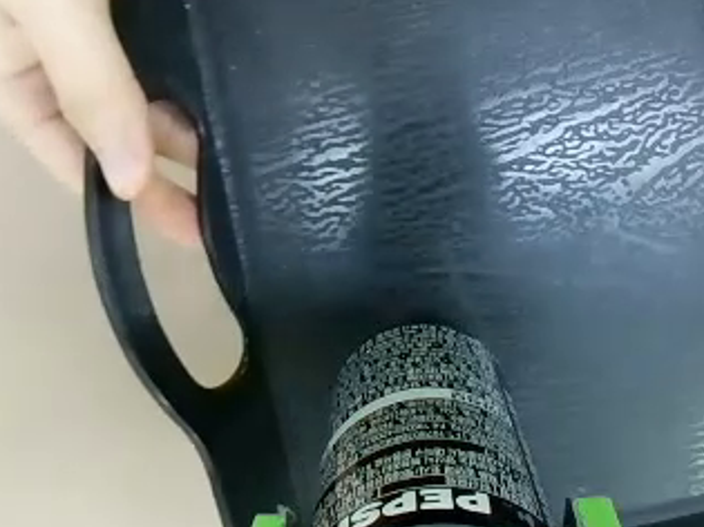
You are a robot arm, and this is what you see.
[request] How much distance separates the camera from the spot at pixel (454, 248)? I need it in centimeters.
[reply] 26.3
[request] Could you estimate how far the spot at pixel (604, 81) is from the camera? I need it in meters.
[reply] 0.251
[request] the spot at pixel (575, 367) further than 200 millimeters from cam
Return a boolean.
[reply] true
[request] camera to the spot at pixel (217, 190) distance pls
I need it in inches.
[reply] 10.1
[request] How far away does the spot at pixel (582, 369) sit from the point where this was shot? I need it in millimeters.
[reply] 271
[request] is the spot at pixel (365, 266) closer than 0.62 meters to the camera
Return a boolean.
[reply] true
